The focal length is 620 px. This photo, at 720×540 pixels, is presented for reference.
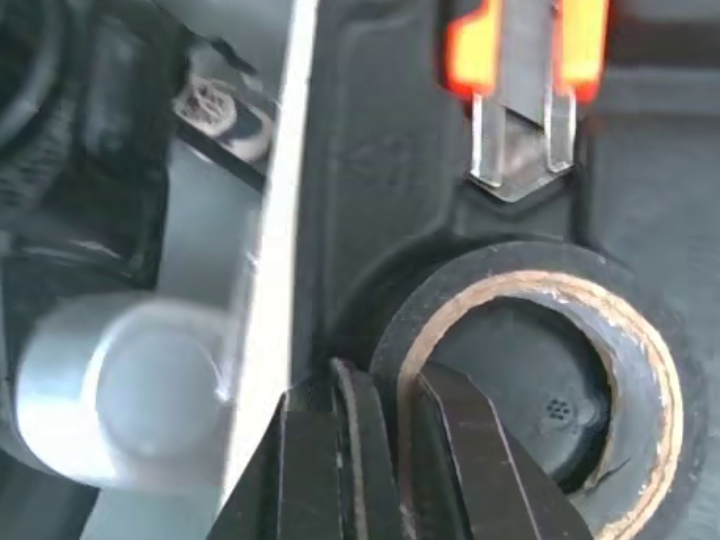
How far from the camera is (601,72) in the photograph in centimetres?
11.7

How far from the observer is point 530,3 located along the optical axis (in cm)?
12.0

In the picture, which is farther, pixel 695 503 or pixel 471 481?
pixel 695 503

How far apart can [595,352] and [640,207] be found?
2.5 centimetres

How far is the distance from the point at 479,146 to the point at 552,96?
0.053 ft

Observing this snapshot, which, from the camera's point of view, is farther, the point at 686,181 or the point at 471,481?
the point at 686,181

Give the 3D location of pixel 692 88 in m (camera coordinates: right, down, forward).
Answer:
(0.058, -0.031, 0.113)

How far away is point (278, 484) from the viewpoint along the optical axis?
66 millimetres

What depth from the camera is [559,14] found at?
0.118m

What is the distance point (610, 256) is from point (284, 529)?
2.84 inches

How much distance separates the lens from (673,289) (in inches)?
4.04

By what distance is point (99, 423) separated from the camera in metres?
0.237

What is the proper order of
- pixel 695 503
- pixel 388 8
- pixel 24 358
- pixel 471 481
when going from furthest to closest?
pixel 24 358, pixel 388 8, pixel 695 503, pixel 471 481

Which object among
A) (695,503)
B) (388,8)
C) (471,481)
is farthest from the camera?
(388,8)

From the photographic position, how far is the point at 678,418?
95mm

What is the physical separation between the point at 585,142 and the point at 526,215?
0.054 ft

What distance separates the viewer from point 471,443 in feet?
0.232

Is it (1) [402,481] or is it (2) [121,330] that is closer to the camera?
(1) [402,481]

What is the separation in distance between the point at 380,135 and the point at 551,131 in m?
0.030

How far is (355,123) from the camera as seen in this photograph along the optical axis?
0.380 ft

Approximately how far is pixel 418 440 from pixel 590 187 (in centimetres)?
5.6

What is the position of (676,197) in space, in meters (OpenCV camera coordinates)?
(0.052, -0.012, 0.105)

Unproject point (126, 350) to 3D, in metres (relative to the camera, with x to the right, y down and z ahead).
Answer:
(-0.095, 0.033, 0.249)
